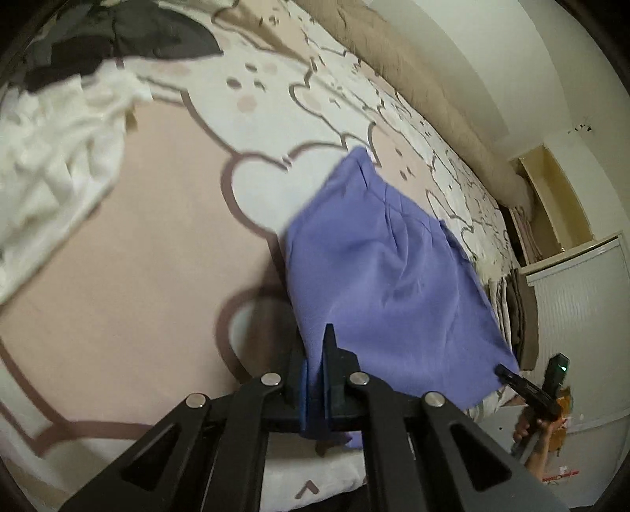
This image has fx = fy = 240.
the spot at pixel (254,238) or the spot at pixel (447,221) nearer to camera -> spot at pixel (254,238)
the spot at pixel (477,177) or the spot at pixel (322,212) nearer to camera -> spot at pixel (322,212)
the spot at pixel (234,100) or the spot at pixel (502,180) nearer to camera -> spot at pixel (234,100)
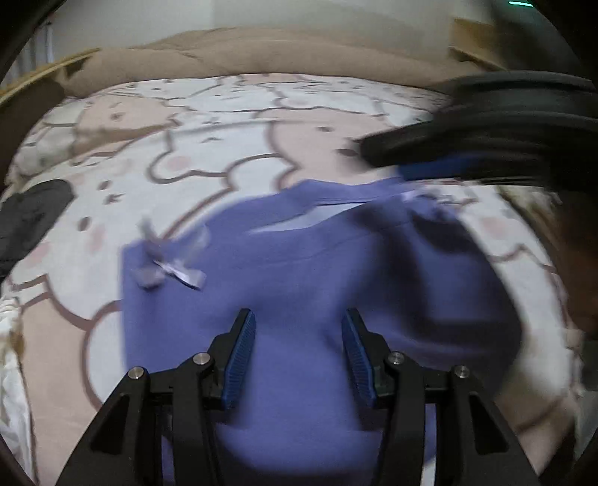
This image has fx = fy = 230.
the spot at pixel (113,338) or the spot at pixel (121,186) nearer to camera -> spot at pixel (113,338)
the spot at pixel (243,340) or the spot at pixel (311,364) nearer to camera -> spot at pixel (243,340)
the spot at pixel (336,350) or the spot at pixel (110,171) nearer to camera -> spot at pixel (336,350)
